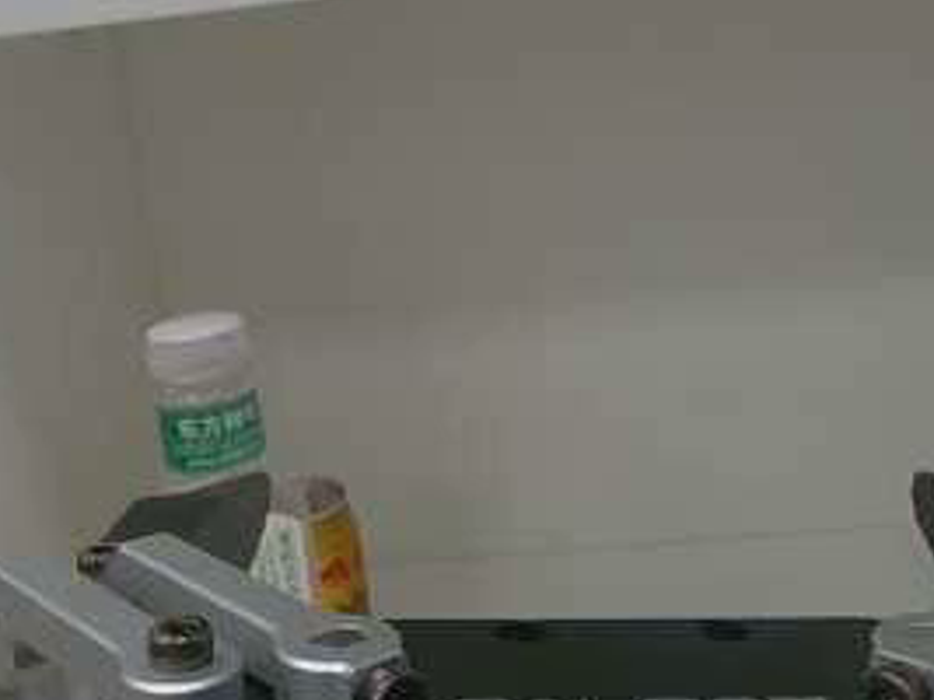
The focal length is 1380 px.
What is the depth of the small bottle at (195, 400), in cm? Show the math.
True size ~ 4.0 cm
Edges: (156, 406), (257, 393)
Size in pixels = sqrt((257 - 156)**2 + (406 - 393)**2) = 102 px
Distance from the camera = focal length * true size / size in pixels = 1380 * 4.0 / 102 = 54.1 cm
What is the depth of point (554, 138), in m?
0.74
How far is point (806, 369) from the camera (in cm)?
74.8
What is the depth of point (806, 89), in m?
0.72
